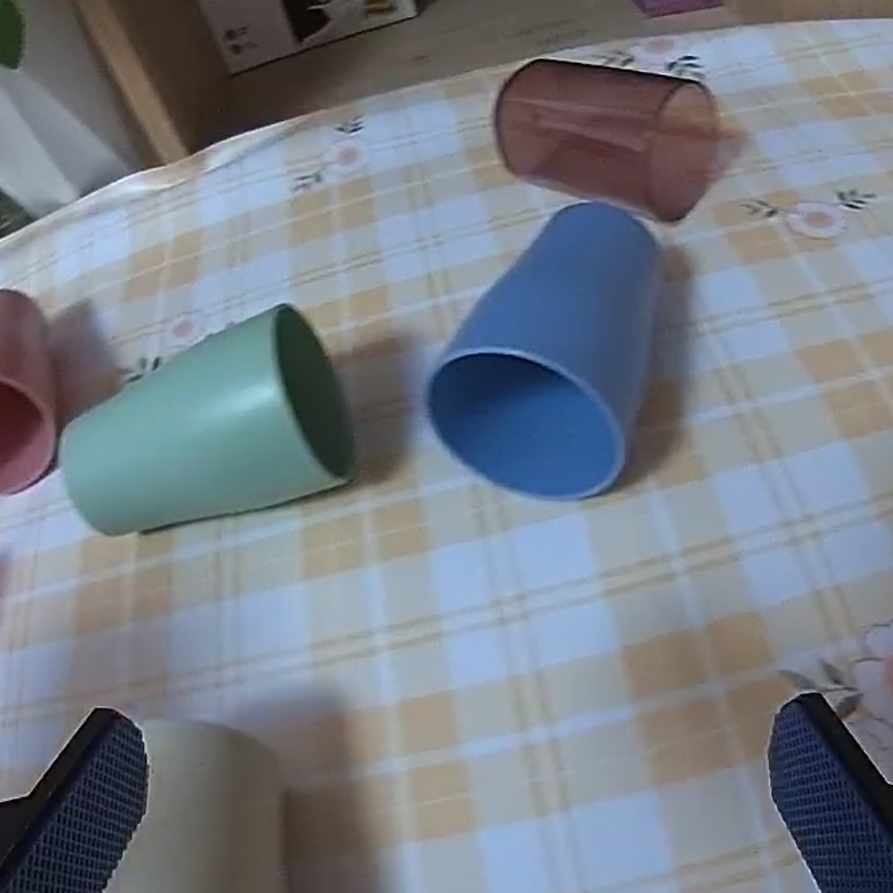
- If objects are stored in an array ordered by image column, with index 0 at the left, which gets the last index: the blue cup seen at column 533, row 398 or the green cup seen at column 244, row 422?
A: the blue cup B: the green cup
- A
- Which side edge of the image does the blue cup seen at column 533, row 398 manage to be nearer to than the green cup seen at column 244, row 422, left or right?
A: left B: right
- B
